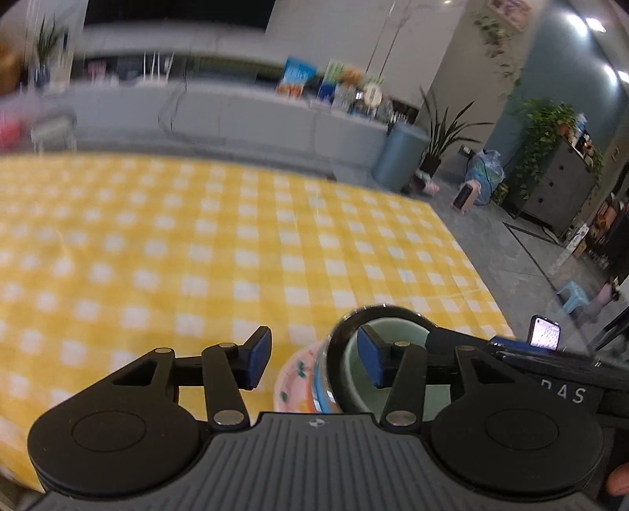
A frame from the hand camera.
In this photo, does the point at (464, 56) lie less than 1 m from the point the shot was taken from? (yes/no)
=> no
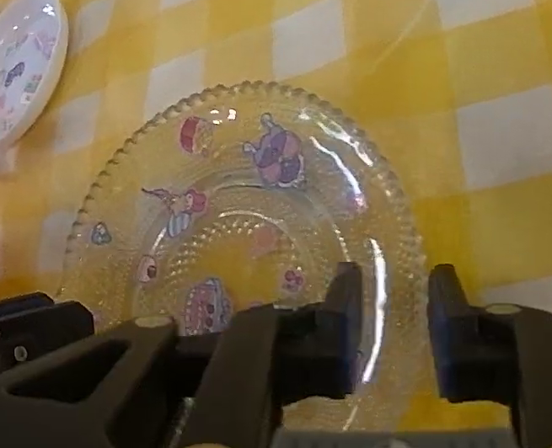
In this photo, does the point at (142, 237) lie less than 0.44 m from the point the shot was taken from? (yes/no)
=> yes
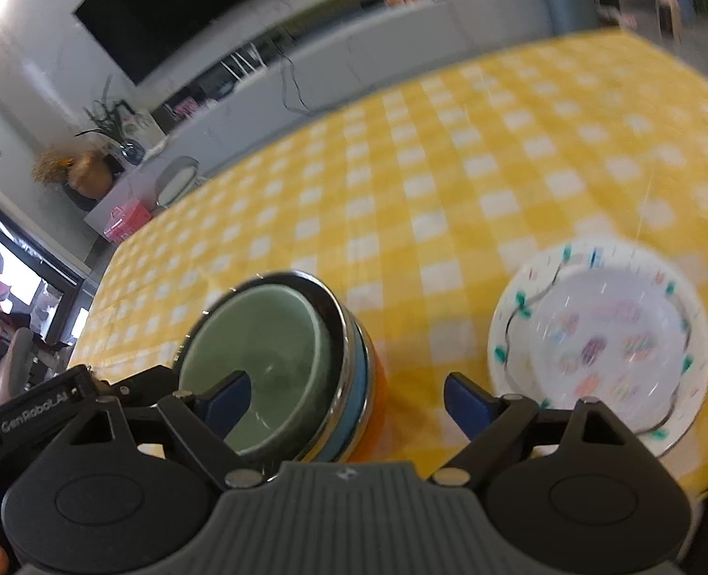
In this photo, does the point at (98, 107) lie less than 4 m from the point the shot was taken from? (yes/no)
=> yes
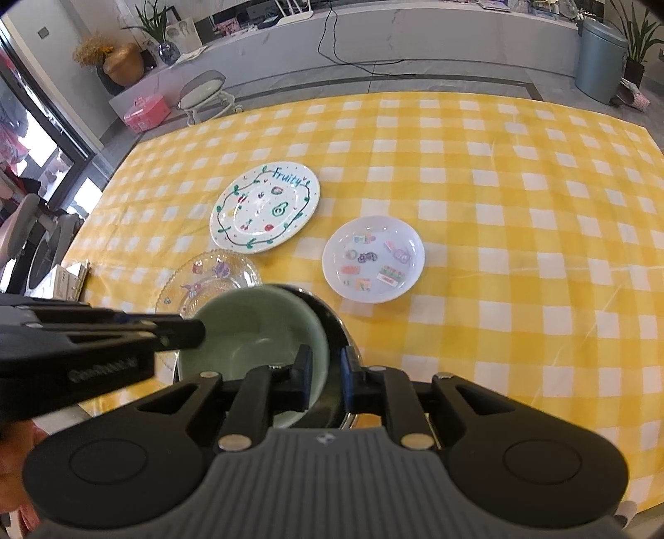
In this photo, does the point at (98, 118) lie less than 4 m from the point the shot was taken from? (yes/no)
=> yes
